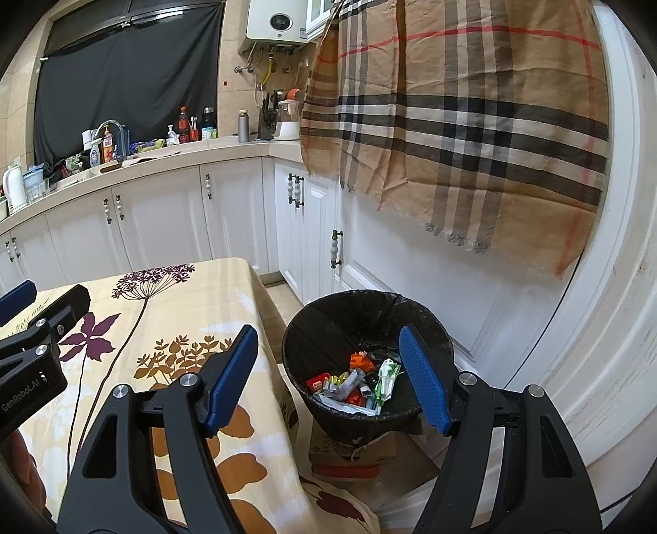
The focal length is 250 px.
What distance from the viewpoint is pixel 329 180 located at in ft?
2.316

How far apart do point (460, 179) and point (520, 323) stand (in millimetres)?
232

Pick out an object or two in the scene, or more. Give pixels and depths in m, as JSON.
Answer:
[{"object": "round black-lined wicker bin", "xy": [435, 329], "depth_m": 0.405}, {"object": "black bin", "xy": [312, 329], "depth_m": 0.432}]

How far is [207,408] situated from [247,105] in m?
1.732

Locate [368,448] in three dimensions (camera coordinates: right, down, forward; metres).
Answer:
(0.083, 0.397, 0.437)

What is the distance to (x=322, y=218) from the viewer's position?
0.797 meters

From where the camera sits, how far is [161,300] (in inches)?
12.73

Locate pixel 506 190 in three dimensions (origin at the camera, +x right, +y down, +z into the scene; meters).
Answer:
(0.216, -0.091, 0.245)

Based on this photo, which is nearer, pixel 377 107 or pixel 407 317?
pixel 377 107

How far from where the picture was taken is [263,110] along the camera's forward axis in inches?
48.38

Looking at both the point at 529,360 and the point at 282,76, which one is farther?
the point at 282,76

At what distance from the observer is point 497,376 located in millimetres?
341

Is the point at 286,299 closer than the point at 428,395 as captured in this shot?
No

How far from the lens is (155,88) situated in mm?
1019

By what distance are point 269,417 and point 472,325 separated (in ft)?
1.177

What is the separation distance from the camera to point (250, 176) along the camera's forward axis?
42.59 inches

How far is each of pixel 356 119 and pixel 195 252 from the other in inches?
39.38

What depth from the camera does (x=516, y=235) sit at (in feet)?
0.825
